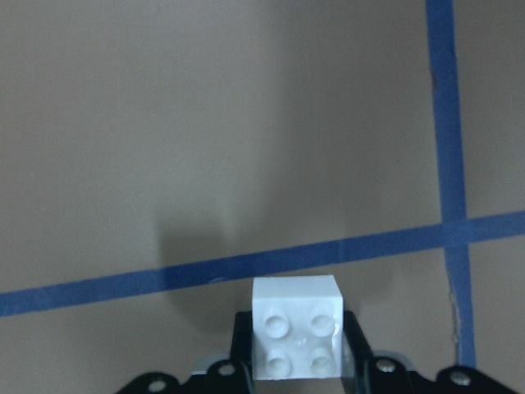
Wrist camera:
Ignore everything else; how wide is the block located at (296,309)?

~1.3 in

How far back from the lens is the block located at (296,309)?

~5.4 in

